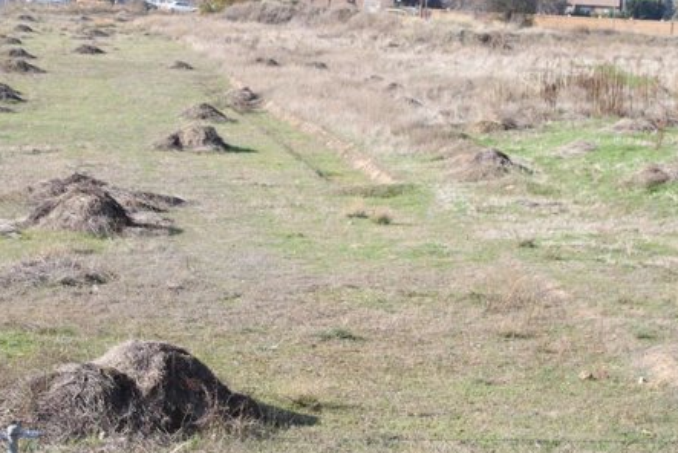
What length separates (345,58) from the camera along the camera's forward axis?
58725 millimetres

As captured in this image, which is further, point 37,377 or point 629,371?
point 629,371

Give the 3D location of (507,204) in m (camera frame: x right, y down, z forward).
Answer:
(3.09, -0.41, 24.82)

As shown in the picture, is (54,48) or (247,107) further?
(54,48)

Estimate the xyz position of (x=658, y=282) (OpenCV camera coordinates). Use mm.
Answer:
(4299, 750, 18201)

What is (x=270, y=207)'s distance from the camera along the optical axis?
24.6 metres

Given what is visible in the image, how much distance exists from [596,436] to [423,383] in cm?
224

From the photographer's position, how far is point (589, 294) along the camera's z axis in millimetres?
17469

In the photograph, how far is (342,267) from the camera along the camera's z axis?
63.4 ft

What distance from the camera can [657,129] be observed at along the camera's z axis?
109 feet

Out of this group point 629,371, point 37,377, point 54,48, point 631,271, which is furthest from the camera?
point 54,48

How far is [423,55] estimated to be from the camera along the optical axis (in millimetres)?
62244

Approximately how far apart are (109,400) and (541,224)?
13.1 m

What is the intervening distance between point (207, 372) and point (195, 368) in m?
0.13

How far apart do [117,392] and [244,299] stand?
5.84 metres

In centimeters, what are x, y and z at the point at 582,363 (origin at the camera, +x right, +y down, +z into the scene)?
(259, 146, 1443)

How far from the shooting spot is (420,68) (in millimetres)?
54114

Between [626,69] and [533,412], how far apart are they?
4025 cm

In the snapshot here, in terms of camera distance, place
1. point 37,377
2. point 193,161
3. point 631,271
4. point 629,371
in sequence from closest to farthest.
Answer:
point 37,377, point 629,371, point 631,271, point 193,161

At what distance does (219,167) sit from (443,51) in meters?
37.4

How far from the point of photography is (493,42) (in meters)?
69.5

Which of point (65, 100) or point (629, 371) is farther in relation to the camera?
point (65, 100)

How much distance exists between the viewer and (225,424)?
11.2 m
